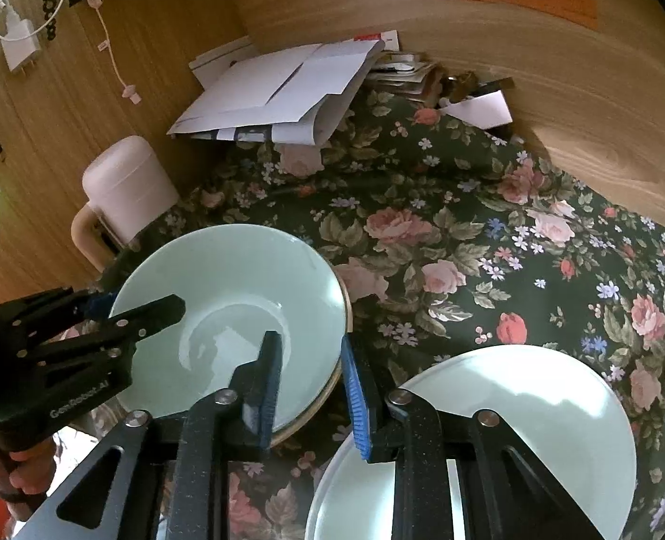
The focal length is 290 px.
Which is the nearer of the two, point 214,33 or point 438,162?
point 438,162

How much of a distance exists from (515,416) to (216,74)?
0.466 metres

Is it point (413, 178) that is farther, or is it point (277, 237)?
point (413, 178)

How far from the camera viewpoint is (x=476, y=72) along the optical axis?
0.828 feet

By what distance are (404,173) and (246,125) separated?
0.164 m

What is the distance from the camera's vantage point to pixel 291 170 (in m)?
0.294

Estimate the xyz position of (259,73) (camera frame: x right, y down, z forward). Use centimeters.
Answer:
(-7.3, -20.6, 25.1)

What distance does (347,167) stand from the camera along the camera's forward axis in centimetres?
27.8

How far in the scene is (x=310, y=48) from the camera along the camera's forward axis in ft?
0.791

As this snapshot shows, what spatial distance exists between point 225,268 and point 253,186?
0.176 meters

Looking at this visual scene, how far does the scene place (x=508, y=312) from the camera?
7.49 inches

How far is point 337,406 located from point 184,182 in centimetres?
29.7

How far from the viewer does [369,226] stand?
0.268m

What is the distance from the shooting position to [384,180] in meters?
0.296

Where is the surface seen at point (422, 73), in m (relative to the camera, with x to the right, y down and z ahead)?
(0.088, -0.181, 0.220)

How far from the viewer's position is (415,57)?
242mm

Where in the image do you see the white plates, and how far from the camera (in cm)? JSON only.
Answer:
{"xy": [530, 412], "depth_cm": 13.2}

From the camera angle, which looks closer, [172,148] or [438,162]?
[438,162]
